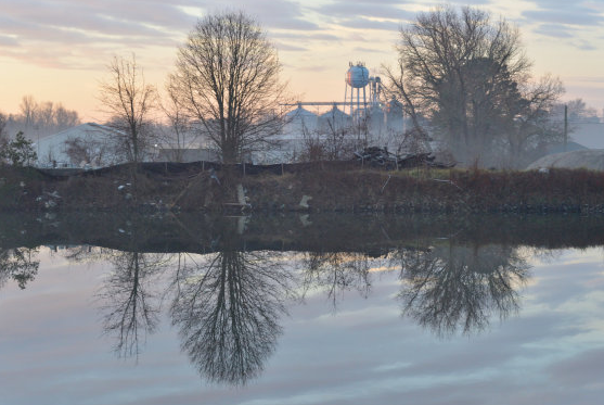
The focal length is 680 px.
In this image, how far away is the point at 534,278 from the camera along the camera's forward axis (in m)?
13.5

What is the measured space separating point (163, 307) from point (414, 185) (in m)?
20.8

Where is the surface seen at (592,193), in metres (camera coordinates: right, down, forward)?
(12.82, -0.38, 29.89)

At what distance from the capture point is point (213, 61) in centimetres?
3427

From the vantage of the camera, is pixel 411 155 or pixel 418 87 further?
pixel 418 87

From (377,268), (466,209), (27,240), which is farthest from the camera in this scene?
(466,209)

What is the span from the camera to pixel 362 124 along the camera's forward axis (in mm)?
36417

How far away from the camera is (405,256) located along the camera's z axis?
1662 centimetres

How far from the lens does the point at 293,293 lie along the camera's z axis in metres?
12.4

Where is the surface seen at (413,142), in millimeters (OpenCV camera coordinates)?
(5790, -3092, 35133)

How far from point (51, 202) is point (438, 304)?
24.8 m

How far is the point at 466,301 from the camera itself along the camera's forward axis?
11.3m

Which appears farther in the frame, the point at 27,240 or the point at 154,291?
the point at 27,240

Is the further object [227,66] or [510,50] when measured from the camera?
[510,50]

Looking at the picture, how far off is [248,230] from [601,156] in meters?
22.6

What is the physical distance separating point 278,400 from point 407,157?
2672 centimetres

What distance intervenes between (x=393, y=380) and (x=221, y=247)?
11.6m

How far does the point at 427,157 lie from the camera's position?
1292 inches

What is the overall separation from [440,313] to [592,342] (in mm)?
2327

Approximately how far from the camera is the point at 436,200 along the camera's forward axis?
3024 cm

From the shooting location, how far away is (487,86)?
43.9 metres

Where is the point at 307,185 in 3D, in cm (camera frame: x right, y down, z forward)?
(25, -80, 3128)

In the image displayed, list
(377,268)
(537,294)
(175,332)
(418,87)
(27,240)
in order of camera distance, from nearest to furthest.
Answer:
(175,332)
(537,294)
(377,268)
(27,240)
(418,87)
